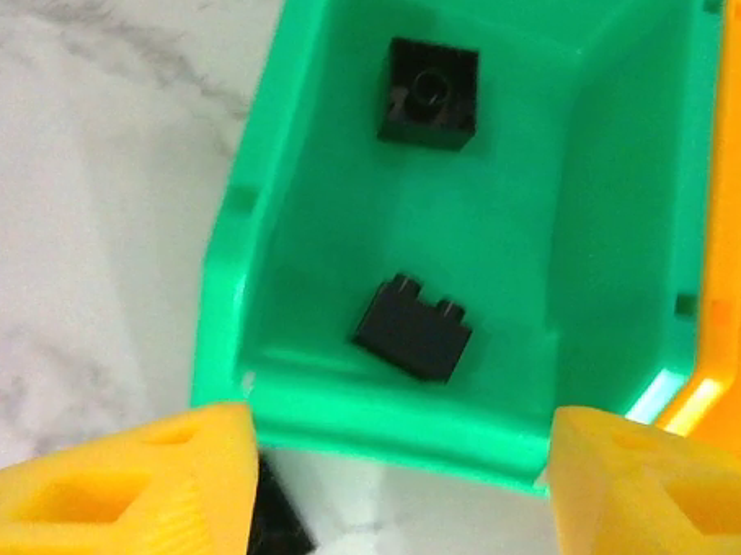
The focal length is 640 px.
measured fingertip distance to the square black brick @ 431,95: 15 centimeters.
fingertip plane to the flat black brick @ 410,328: 9 centimeters.
